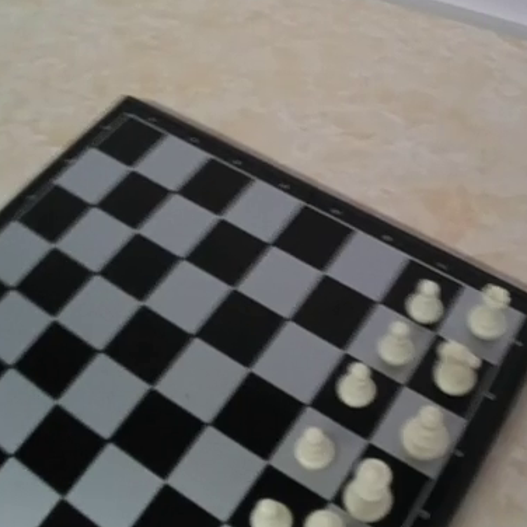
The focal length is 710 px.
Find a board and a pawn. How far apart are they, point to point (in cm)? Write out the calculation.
Board: at (131, 346), depth ≈ 32.6 cm
Pawn: at (423, 304), depth ≈ 33.9 cm
Offset across the image ≈ 14.0 cm
Depth offset = 33.9 − 32.6 = 1.3 cm
Total distance = √(offset across the image² + depth offset²) = √(14.0² + 1.3²) = 14.1 cm
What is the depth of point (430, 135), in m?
0.44
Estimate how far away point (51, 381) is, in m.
0.31
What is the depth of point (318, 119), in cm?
44.0
